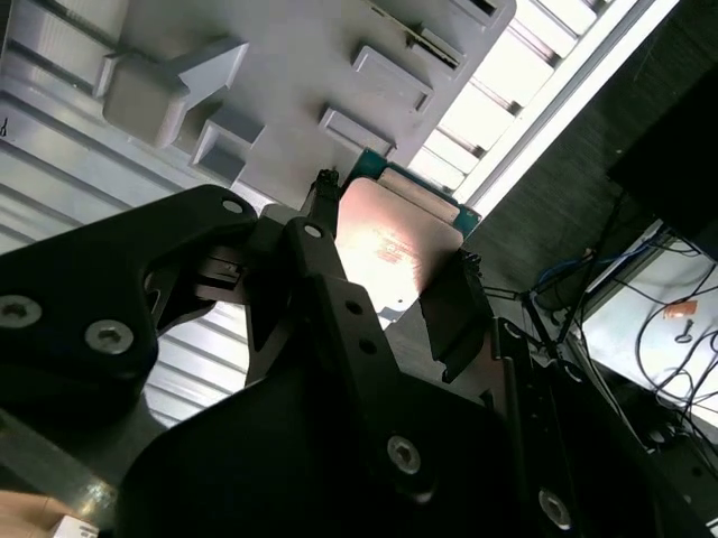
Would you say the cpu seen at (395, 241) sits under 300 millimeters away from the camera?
yes

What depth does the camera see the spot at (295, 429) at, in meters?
0.067 meters

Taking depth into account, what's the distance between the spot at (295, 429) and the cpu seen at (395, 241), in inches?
3.4 inches

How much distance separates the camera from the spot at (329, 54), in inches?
11.9 inches

